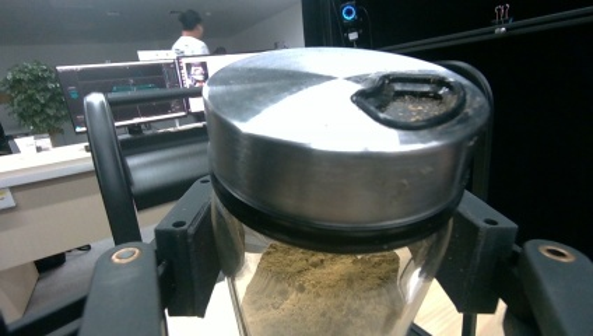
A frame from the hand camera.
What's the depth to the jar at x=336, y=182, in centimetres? 5.0 centimetres
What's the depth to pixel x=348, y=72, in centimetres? 7.0 centimetres
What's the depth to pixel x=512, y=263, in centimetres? 6.9 centimetres
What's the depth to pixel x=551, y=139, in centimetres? 91.9 centimetres
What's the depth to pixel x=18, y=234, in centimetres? 124.3 centimetres
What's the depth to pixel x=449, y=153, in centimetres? 5.1 centimetres
